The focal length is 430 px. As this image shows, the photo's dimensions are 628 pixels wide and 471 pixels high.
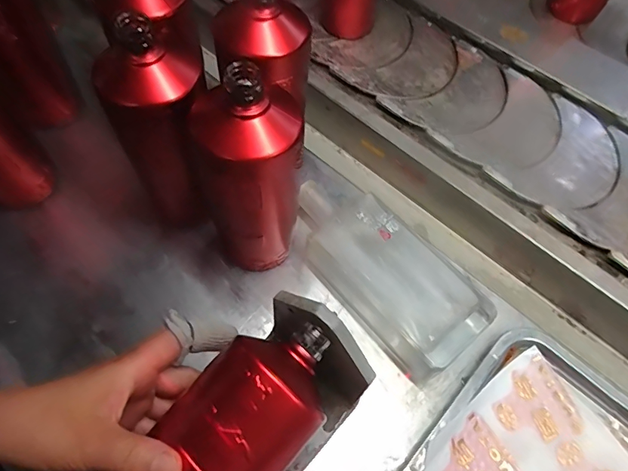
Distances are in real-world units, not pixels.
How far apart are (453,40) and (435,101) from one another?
0.426ft

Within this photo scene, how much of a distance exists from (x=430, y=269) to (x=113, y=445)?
295 mm

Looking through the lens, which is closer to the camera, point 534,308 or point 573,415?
point 573,415

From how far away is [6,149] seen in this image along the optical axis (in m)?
0.399

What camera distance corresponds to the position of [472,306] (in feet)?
1.312

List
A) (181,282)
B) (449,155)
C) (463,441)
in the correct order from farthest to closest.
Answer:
(449,155) → (181,282) → (463,441)

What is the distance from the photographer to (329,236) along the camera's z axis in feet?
1.395

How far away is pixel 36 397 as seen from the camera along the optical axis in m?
0.257

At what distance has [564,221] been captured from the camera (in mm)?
461

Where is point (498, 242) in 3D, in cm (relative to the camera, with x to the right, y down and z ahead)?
(20.9, 0.8, 49.2)

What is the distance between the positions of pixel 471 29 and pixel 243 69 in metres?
0.473

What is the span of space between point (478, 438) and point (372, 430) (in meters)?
0.091

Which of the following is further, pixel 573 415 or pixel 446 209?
pixel 446 209

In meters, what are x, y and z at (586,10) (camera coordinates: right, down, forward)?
(0.391, -0.323, 0.626)

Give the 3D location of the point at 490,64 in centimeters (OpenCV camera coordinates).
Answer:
(23.9, -23.2, 59.1)

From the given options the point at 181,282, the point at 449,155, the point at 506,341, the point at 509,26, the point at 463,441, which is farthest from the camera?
the point at 509,26

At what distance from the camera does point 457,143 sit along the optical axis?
0.515 metres

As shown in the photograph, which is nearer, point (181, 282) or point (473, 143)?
point (181, 282)

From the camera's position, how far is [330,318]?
295 millimetres

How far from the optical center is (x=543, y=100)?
1.838 ft

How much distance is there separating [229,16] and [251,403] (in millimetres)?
308

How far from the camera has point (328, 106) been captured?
1.745 ft

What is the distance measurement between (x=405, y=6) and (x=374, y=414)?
0.568m
